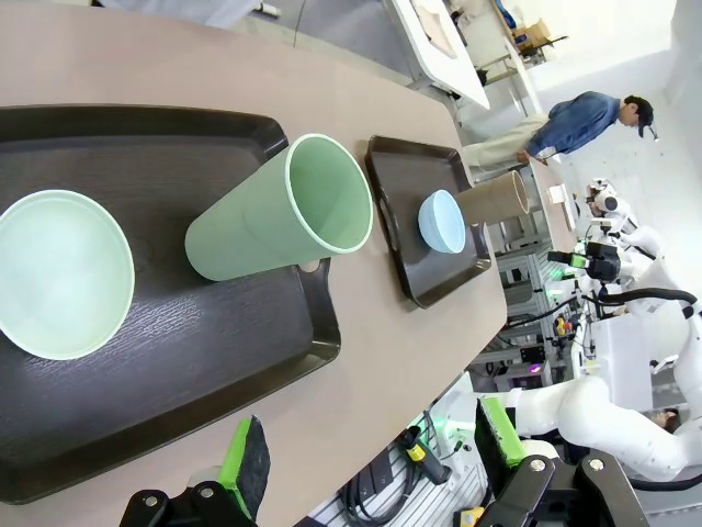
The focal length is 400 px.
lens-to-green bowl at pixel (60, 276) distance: 0.25 metres
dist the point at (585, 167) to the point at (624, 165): 0.50 metres
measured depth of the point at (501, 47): 3.37 metres
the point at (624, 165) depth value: 3.69 metres
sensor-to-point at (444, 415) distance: 0.90 metres
